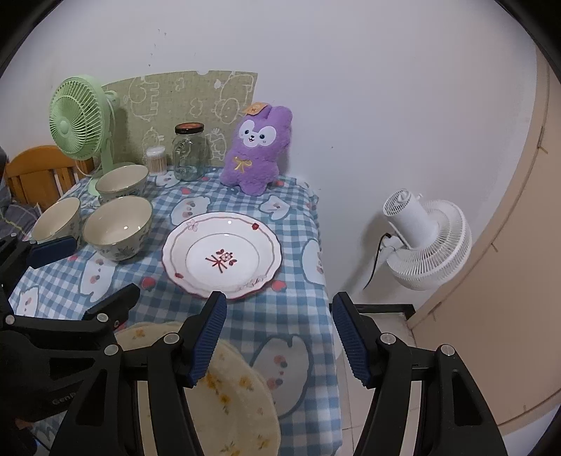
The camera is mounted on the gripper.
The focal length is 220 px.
Input: please estimate depth for the white fan at (428, 238)
(Unit: inches) Number only.
Output: 18.6
Input: I need to know which is nearer the camera, the flowered plates at (238, 393) or the white plate at (223, 254).
Output: flowered plates
Input: More than 30 inches between the camera and the spot at (256, 61)?
Output: no
